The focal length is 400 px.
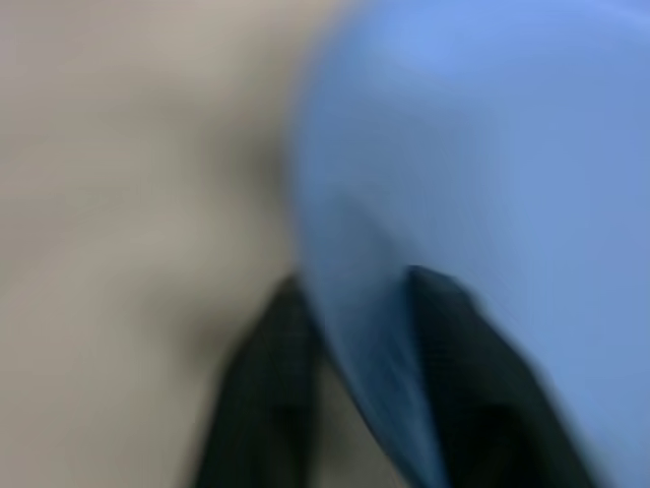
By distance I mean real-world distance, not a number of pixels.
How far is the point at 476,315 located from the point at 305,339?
33 mm

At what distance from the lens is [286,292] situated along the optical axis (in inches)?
3.05

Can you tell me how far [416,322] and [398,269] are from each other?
1.8cm

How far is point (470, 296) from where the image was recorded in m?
0.093

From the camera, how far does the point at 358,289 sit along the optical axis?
89 millimetres

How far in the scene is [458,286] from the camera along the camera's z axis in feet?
0.305

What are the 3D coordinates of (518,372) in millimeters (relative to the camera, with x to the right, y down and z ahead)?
(33, 22, 67)

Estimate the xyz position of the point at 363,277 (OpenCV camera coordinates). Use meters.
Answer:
(0.009, 0.007, 0.090)

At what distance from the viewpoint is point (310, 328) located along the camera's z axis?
73mm

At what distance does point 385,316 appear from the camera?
0.086m

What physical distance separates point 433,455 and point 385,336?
2.4 cm

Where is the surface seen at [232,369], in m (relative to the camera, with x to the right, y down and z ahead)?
(-0.016, 0.021, 0.068)

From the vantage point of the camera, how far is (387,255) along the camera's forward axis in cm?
9.4

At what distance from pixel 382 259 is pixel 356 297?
1.2 cm

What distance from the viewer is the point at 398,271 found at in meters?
0.093

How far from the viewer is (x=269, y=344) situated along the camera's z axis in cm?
7.0
